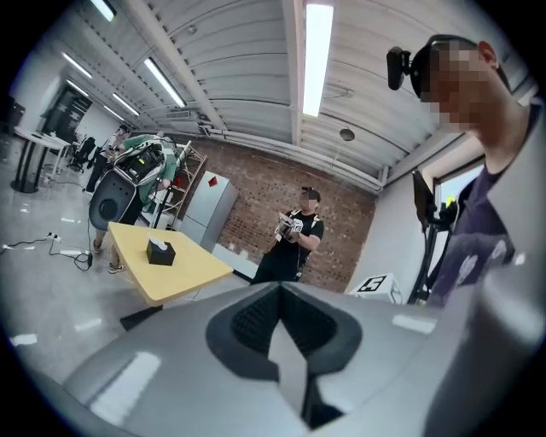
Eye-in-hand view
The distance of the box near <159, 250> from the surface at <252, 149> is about 2.80 metres.
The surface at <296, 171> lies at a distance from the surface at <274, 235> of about 1.34 metres.
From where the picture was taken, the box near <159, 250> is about 0.44 metres away.
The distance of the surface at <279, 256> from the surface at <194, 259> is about 0.73 metres.
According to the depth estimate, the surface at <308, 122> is 1.82 metres from the camera.
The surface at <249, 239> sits 2.40 metres from the camera.
